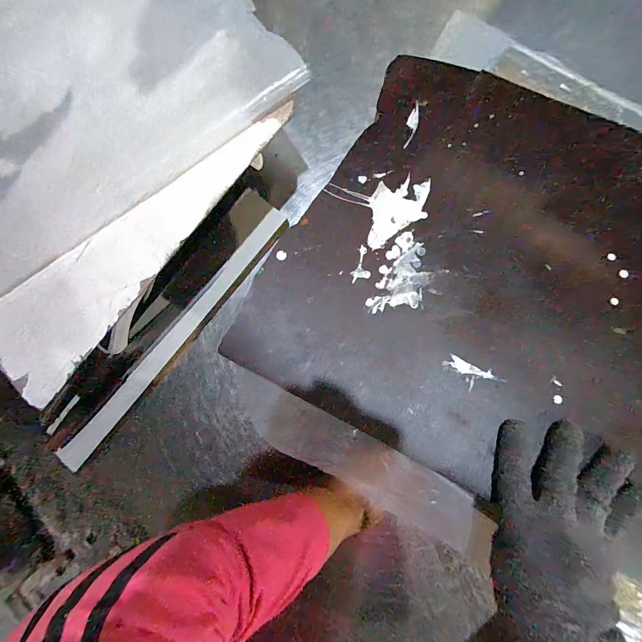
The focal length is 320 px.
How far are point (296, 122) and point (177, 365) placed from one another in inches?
14.84

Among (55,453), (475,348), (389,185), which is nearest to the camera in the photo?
(475,348)

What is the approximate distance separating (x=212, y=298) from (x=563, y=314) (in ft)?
1.317

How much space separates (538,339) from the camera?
0.303 metres

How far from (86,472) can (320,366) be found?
0.376 m

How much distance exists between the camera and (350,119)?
0.470 metres

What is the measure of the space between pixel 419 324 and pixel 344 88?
1.221 feet

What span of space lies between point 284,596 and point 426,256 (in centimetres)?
32.6

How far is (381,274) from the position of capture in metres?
0.329

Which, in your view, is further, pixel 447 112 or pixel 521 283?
pixel 447 112

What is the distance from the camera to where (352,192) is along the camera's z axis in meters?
0.346

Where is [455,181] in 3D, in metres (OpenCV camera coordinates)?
(0.144, -0.150, 0.345)

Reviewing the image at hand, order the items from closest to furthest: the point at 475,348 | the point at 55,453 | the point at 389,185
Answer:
1. the point at 475,348
2. the point at 389,185
3. the point at 55,453

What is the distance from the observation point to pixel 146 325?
435mm

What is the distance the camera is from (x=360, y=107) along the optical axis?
0.470 metres

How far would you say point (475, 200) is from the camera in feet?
1.112

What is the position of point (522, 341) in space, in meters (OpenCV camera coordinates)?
(0.190, 0.019, 0.304)

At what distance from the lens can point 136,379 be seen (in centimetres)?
43.9

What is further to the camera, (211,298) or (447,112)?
(211,298)

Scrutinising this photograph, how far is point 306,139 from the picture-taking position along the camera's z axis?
1.506 ft

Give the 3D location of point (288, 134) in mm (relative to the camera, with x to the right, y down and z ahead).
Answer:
(-46, -260, 448)

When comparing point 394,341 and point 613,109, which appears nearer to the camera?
point 394,341
